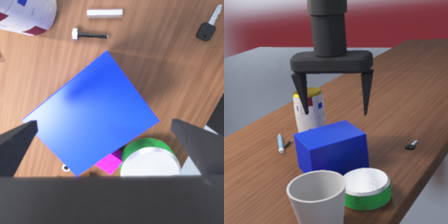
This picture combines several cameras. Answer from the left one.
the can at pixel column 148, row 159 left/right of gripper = right
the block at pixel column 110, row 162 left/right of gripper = right
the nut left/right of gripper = left
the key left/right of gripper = right
